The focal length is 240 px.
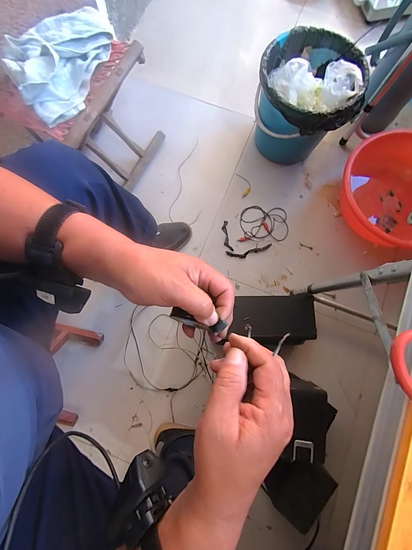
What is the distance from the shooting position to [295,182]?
808mm

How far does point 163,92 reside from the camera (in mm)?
840

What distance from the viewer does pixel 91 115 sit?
53.0 centimetres

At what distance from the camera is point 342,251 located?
0.762 m

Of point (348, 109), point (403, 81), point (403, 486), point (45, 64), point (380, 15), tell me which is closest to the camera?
point (403, 486)

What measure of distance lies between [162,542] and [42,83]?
0.741 meters

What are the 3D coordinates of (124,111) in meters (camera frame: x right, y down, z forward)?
(-0.289, -0.581, 0.843)

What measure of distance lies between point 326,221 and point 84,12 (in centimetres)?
83.3

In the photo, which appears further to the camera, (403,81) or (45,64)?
(403,81)

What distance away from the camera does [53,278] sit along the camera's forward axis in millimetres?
262

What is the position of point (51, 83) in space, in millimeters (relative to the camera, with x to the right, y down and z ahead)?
(-331, -410, 508)

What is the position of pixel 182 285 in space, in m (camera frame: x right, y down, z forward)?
(-0.022, 0.010, 0.223)

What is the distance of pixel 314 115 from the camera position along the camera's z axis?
1.917 ft

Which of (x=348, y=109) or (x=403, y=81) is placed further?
(x=403, y=81)

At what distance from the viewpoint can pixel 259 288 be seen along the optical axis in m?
0.769

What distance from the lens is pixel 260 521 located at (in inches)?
25.79

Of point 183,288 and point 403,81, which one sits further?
point 403,81

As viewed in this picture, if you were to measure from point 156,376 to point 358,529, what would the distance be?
0.581 m

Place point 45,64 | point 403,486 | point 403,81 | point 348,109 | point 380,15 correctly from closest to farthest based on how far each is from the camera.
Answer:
point 403,486
point 45,64
point 348,109
point 403,81
point 380,15

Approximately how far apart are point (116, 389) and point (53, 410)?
432mm

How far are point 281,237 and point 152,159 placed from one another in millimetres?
520

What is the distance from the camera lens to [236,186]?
81.7 cm

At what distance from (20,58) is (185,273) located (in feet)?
2.232
